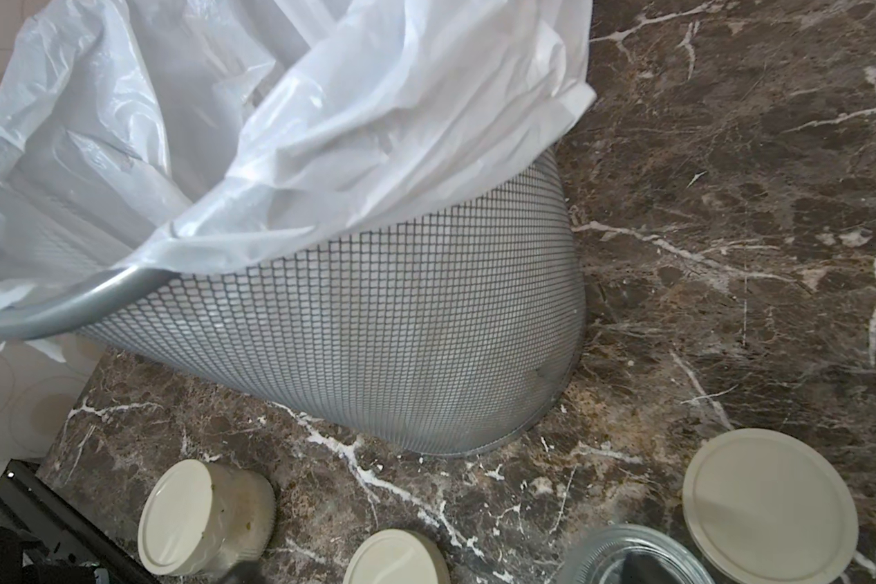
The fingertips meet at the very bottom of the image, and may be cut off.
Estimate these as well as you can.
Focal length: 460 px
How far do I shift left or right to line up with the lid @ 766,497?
right: 17.5 cm
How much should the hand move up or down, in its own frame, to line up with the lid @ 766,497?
down: 10.8 cm
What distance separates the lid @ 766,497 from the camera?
approximately 25.4 cm
